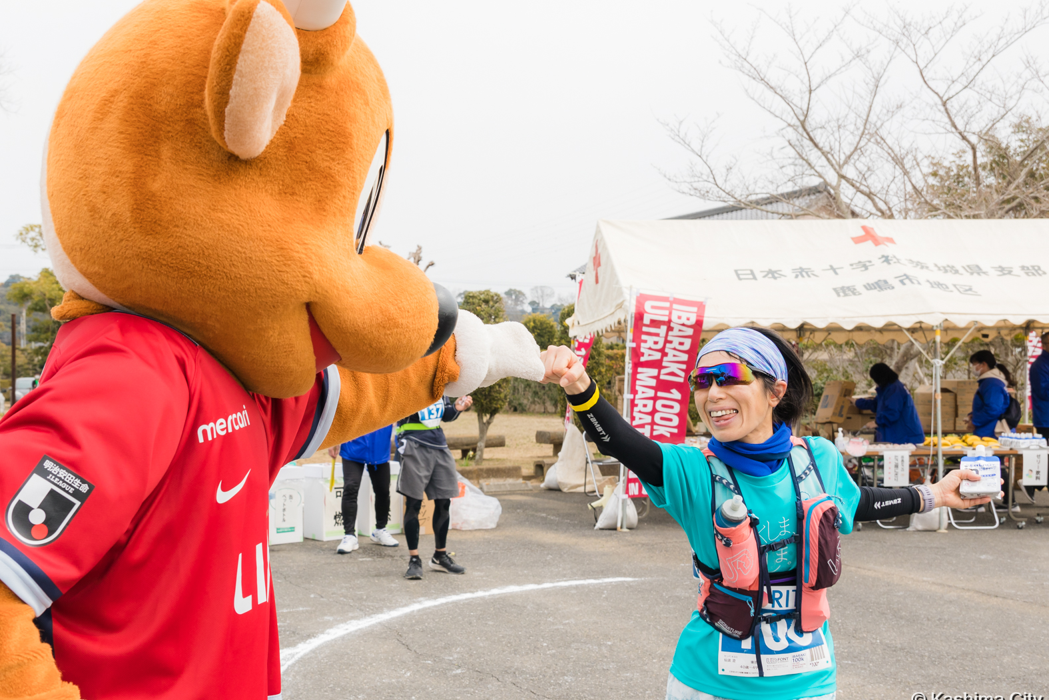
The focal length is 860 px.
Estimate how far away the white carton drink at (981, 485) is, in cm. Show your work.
Edge pixels: (960, 484), (1001, 484)
Actual span: about 12.5 cm
Apparent span = 1001 - 960 = 41 px
Distance from the camera = focal length * actual span / apparent span = 860 * 12.5 / 41 = 262.2 cm
